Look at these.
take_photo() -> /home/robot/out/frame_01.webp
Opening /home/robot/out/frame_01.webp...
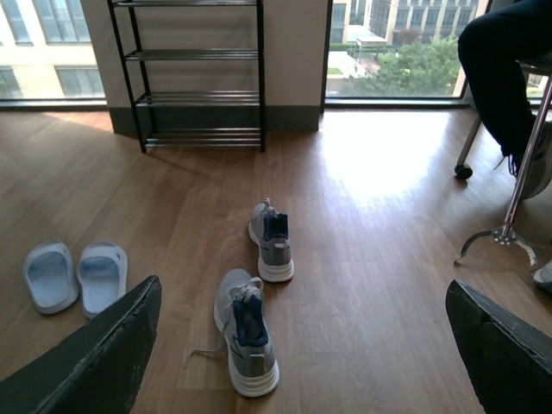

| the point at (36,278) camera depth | 31 inches |
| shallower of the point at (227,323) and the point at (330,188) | The point at (227,323) |
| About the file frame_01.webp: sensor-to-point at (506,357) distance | 3 inches |
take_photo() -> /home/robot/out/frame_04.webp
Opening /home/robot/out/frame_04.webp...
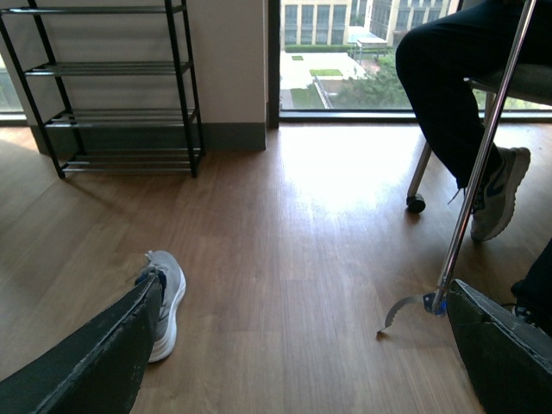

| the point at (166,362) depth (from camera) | 25 inches |
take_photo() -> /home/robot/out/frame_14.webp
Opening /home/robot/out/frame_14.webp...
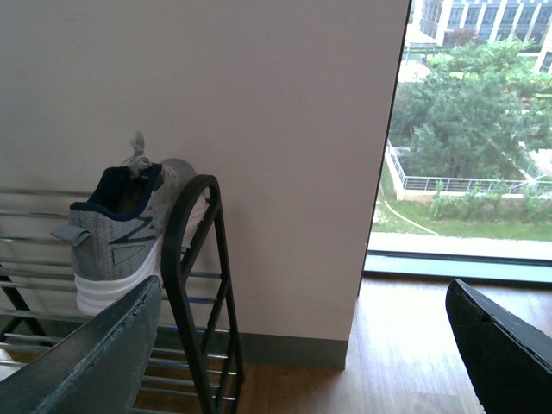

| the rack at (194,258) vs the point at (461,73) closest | The rack at (194,258) |
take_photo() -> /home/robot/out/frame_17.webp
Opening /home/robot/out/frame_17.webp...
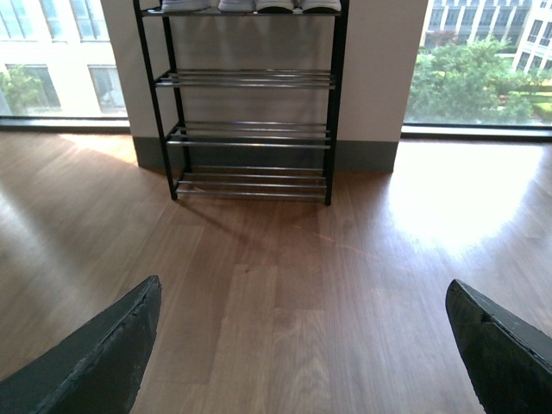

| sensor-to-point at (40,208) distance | 41 inches |
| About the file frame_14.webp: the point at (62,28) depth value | 17 inches |
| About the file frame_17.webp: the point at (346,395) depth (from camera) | 22 inches |
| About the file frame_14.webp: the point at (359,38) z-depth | 17 inches |
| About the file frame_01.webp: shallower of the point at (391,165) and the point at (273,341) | The point at (273,341) |
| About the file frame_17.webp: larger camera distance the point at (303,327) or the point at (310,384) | The point at (303,327) |
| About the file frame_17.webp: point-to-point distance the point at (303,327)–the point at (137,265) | 17 inches |
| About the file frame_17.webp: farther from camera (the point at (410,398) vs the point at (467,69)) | The point at (467,69) |
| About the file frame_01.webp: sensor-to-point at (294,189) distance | 47 inches |
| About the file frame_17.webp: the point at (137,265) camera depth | 33 inches |
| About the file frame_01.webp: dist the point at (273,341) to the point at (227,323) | 6 inches |
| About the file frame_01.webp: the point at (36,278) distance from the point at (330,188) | 35 inches |
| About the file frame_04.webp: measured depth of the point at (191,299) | 30 inches |
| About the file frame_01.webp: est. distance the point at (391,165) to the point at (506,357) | 53 inches |
